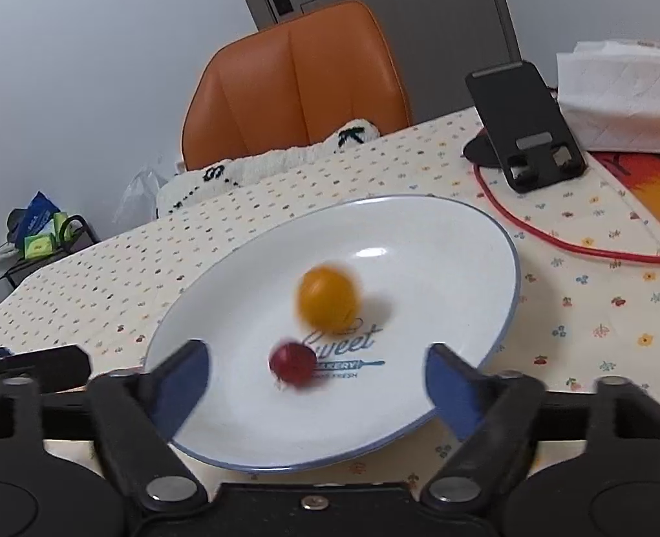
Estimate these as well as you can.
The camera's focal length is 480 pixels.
Of the pair the orange fruit near (328, 294) and the surface at (523, 207), the one farther out is the surface at (523, 207).
Of the surface at (35, 141) and the plate near (463, 235), the one farther from the camera is the surface at (35, 141).
Straight-line distance, the orange fruit near (328, 294) to the surface at (523, 207): 15.6 centimeters.
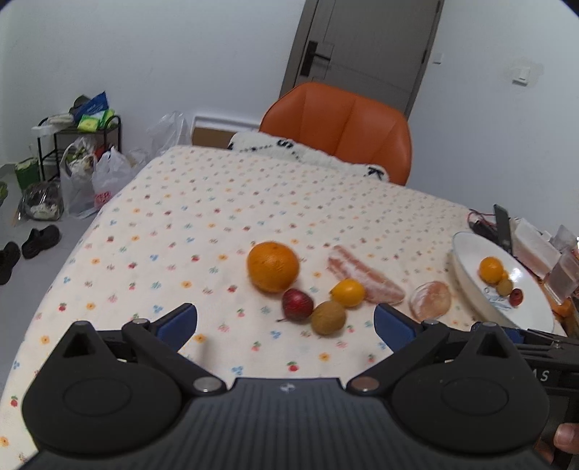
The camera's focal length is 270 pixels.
Of the pair the small red fruit near (296, 304) and the tablecloth near (188, 224), the one farther out is the tablecloth.
Of the surface at (499, 305) and the large orange near (273, 267), the one farther from the camera is the surface at (499, 305).
Straight-line distance, the large orange near (273, 267) to the small red fruit near (296, 304): 3.3 centimeters.
